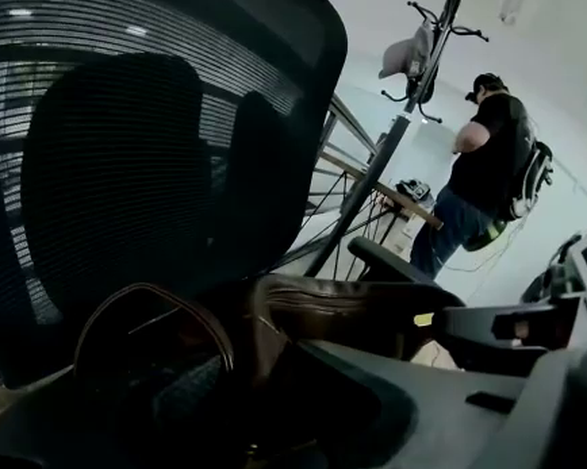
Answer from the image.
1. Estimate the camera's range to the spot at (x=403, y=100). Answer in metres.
about 0.602 metres
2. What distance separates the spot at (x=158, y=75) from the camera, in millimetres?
about 107 millimetres
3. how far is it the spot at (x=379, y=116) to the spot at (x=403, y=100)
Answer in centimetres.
about 246.2 centimetres
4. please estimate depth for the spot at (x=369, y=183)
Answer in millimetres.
about 701 millimetres
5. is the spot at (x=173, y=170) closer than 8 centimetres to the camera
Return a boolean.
false
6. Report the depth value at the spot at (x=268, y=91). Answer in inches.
about 8.3 inches
